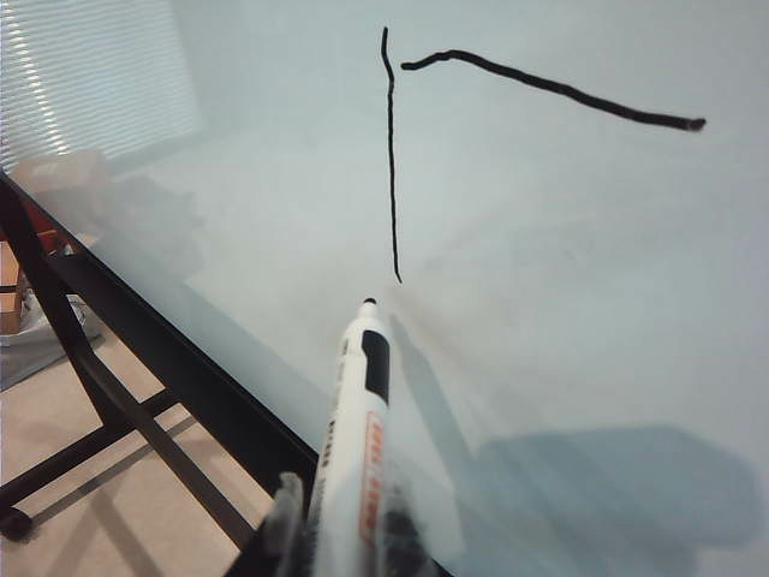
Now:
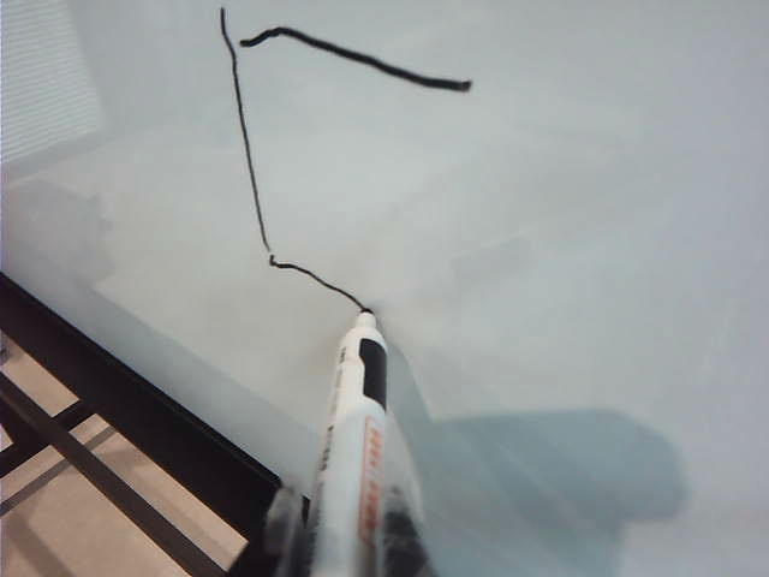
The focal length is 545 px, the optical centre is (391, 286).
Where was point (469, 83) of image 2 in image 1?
[701, 122]
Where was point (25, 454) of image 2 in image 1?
[114, 436]
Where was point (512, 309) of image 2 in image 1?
[712, 382]
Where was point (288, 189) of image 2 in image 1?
[435, 220]
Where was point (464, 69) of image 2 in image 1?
[692, 107]
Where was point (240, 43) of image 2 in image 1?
[402, 66]
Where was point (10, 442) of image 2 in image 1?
[100, 424]
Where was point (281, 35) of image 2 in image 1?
[454, 59]
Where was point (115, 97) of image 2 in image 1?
[251, 114]
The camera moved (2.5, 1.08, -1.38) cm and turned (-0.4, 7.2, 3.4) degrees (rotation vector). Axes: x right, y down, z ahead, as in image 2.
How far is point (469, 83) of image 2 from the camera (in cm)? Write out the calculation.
In image 1: (701, 122)
Lens distortion: small
Corrected for the turn = (701, 122) rotated by (0.4, -7.2, -3.4) degrees = (607, 112)
Parallax in x = 607 − 469 = 138 px
Pixels from centre = 607 − 391 = 216 px
Depth = (focal length × move right − pixels from centre × move ahead) / parallax = (545 × 2.5 − 216 × (-1.38)) / 138 = (1362.5 − (-298.08)) / 138 = 1660.58 / 138 = 12.0 cm
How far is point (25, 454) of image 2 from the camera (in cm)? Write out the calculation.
In image 1: (114, 436)
Lens distortion: small
Corrected for the turn = (114, 436) rotated by (0.4, -7.2, -3.4) degrees = (33, 463)
Parallax in y = 463 − 454 = 9 px, too small to triangulate
Estimated depth ≈ 113.1 cm
